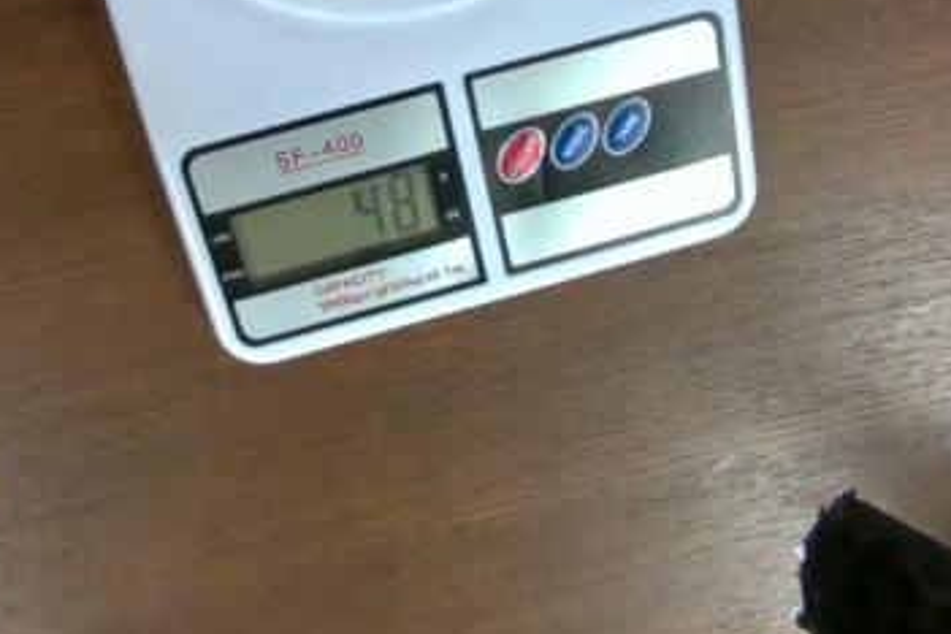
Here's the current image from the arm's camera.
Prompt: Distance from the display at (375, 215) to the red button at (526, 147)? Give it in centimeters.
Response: Approximately 4.3 centimeters.

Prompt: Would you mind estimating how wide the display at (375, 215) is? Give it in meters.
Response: About 0.019 meters across.

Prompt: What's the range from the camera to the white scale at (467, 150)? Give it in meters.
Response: Looks like 0.227 meters.

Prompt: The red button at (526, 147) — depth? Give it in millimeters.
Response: Roughly 229 millimeters.

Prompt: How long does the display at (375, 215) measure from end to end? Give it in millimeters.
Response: That's around 51 millimeters.

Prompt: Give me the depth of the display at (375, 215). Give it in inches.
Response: The display at (375, 215) sits about 9.0 inches away.

